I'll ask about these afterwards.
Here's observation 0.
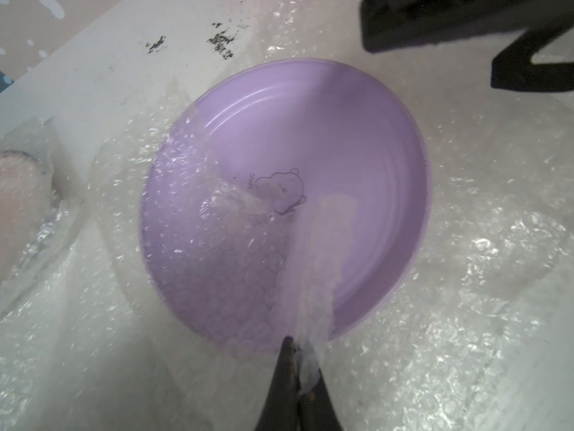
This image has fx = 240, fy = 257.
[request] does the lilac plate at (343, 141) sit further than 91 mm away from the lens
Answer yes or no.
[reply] Yes.
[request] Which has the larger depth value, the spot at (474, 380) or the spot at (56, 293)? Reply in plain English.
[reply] The spot at (56, 293) lies farther out.
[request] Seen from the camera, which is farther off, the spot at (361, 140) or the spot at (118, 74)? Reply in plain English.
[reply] It would be the spot at (118, 74).
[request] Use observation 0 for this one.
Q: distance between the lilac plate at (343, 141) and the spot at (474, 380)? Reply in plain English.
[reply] approx 156 mm
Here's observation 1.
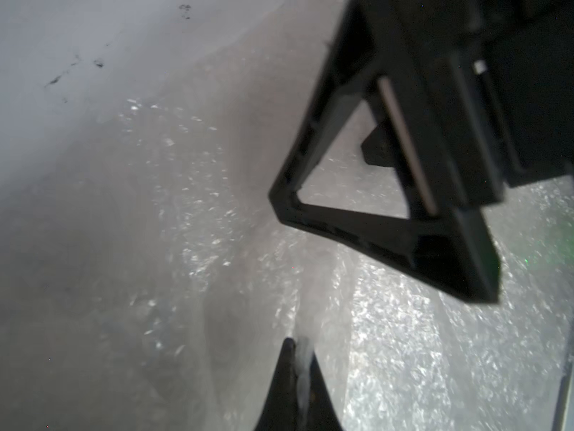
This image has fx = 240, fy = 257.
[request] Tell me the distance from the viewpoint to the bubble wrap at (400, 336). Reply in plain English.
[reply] 148 mm, roughly.
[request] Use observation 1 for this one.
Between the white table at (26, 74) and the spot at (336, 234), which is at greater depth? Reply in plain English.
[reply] Farther: the white table at (26, 74)
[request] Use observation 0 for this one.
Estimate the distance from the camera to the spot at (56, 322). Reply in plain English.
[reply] Roughly 195 mm from the viewpoint.
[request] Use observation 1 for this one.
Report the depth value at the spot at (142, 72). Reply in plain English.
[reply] Approximately 170 mm.
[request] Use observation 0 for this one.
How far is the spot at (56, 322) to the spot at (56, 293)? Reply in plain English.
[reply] I'd say 22 mm.
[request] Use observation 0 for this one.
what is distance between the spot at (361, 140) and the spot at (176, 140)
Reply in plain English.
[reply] Around 146 mm.
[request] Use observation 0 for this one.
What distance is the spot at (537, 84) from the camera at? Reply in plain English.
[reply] Approximately 108 mm.
